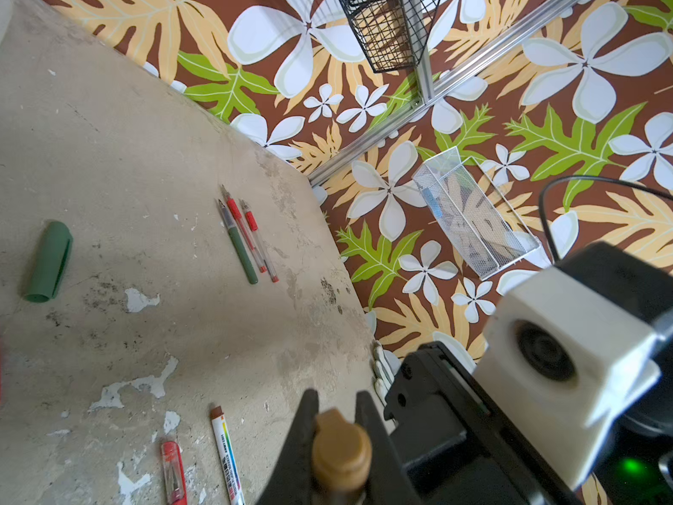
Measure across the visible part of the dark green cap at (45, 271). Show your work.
Actual size ≈ 5.7 cm
Edges: (34, 302), (63, 223)
Size in pixels = sqrt((63 - 34)^2 + (302 - 223)^2) = 84 px
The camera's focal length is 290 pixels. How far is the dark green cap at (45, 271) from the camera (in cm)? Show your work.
Distance = focal length * actual size / size in pixels = 290 * 5.7 / 84 = 19.7 cm
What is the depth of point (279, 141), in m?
0.708
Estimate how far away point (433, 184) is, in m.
0.654
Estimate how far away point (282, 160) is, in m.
0.717
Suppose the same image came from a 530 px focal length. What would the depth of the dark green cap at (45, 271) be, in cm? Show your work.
Distance = focal length * actual size / size in pixels = 530 * 5.7 / 84 = 36.0 cm
